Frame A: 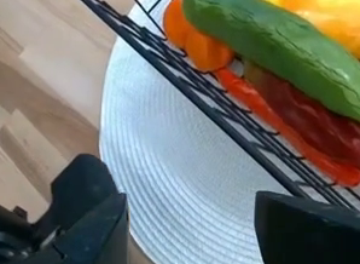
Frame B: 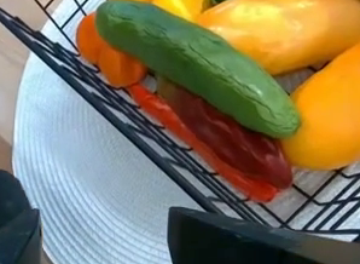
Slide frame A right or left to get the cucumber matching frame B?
Left
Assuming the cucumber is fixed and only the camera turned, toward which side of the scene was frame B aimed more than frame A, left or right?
Right
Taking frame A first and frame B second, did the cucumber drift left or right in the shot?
Left
